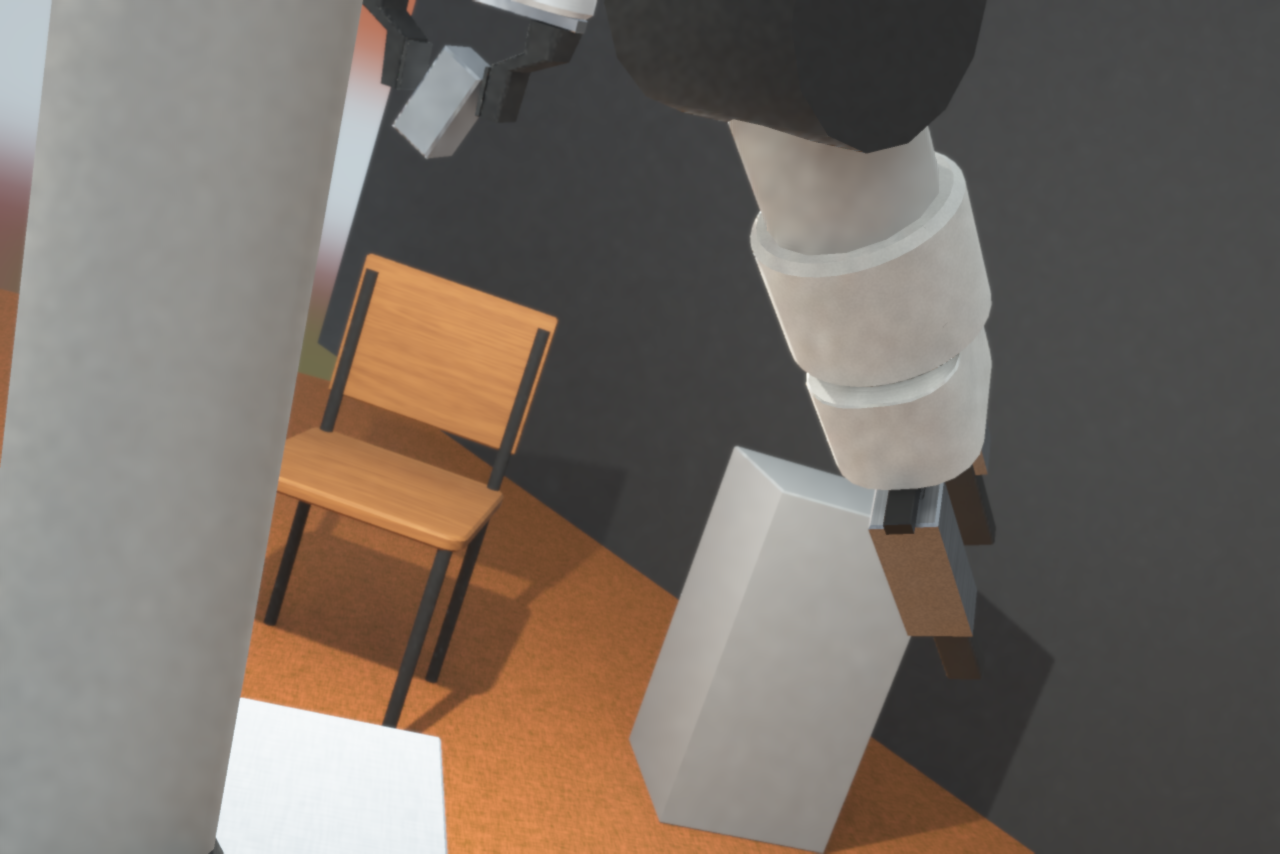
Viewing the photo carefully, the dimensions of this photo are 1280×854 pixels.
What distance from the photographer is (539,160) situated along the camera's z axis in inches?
174.02

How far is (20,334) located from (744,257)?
341.3cm

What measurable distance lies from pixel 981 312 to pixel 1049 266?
2.635 m

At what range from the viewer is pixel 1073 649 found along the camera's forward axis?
2.657 metres

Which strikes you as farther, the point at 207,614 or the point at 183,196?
the point at 207,614

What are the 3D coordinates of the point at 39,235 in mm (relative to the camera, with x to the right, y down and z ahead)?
(-117, -37, 219)

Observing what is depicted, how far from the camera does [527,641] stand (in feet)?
9.440

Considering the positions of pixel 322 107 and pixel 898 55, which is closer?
pixel 322 107

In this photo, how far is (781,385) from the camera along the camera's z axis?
11.144 feet

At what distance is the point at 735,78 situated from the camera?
0.302 meters

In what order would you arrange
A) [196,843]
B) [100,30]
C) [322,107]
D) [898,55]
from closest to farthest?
1. [100,30]
2. [322,107]
3. [196,843]
4. [898,55]

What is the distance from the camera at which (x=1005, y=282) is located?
9.510 feet

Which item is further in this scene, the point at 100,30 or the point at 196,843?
the point at 196,843

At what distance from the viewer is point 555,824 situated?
2.099 metres

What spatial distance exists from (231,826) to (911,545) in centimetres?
34.8

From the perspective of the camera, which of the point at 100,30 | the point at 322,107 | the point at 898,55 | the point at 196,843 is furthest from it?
the point at 898,55

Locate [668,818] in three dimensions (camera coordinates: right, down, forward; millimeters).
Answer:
(56, 774, 2228)

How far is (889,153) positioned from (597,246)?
3.823 m

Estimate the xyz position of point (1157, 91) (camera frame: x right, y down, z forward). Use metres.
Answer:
(1.226, -0.795, 2.671)

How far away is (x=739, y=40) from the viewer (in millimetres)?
293

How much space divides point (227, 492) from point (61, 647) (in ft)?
0.149

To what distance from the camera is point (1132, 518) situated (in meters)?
2.594

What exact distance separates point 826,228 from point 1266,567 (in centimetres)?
242.6
